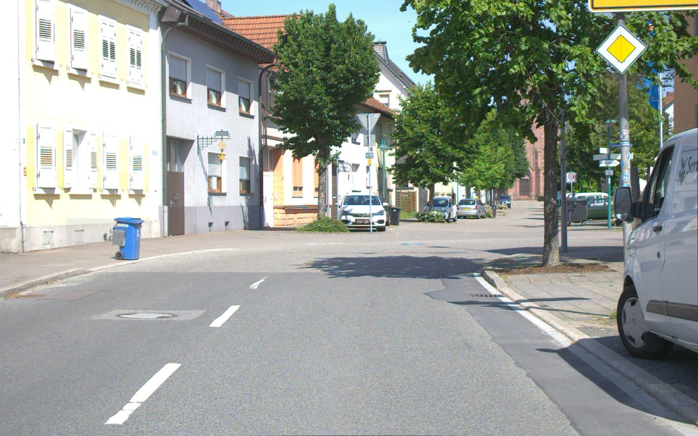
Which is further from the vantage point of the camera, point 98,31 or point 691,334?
point 98,31

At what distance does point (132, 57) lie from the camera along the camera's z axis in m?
35.6

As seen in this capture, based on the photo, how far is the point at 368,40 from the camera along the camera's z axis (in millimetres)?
44306

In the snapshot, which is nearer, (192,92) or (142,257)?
(142,257)

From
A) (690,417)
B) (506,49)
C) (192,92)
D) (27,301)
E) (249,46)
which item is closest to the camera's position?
(690,417)

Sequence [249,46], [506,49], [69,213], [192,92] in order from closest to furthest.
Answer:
[506,49] → [69,213] → [192,92] → [249,46]

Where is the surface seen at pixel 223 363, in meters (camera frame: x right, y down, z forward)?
(-1.11, 1.34, 11.17)

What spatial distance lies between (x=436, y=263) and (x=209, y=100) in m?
17.8

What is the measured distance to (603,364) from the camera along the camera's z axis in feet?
36.7

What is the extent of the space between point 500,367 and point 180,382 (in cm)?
285

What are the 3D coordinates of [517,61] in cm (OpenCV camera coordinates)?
(325, -288, 2368)

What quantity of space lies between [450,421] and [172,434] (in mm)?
1886

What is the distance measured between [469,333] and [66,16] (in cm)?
2012

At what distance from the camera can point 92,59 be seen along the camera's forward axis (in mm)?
32479

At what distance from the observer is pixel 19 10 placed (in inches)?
1145

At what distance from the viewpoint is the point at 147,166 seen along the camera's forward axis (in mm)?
36462

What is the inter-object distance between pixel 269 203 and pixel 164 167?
12008mm

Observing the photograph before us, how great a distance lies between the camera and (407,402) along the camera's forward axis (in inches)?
358

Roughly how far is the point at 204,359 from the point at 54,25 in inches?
815

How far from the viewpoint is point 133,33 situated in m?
35.8

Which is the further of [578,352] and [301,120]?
[301,120]

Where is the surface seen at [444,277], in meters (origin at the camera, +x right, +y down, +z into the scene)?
(1.79, 1.15, 22.69)

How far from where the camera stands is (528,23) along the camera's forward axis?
2270 centimetres
